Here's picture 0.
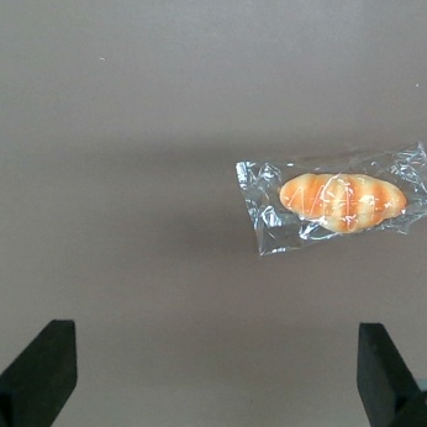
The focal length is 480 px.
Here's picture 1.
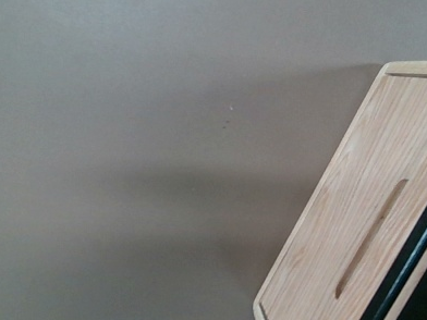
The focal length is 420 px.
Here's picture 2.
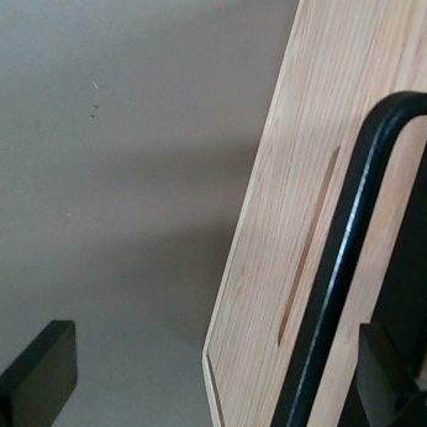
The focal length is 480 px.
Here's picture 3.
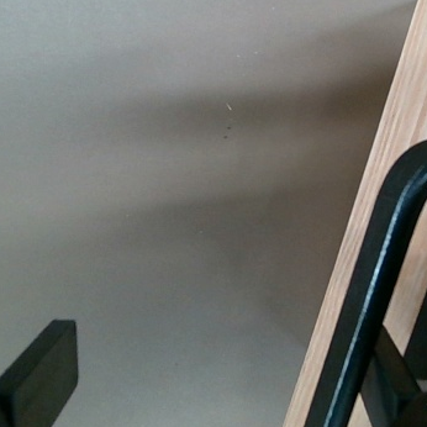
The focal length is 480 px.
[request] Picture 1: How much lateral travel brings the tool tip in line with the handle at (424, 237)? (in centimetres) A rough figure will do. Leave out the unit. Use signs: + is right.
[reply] 14
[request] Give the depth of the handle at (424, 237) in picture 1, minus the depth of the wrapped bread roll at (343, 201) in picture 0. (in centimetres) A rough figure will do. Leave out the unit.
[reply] -24
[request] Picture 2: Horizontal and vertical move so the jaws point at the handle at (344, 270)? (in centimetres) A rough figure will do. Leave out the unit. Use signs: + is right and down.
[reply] [4, -2]
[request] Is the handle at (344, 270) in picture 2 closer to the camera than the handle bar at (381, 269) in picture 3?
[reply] no
